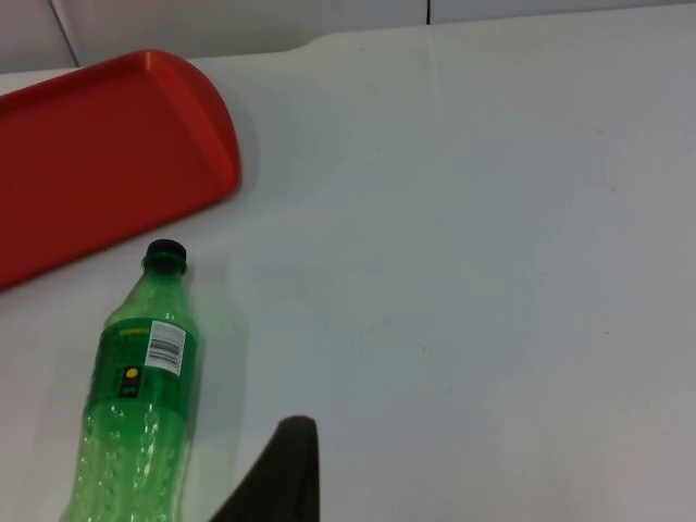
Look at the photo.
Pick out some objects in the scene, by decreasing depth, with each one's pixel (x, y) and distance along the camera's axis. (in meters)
red tray: [103, 154]; 0.620 m
green plastic bottle: [134, 443]; 0.378 m

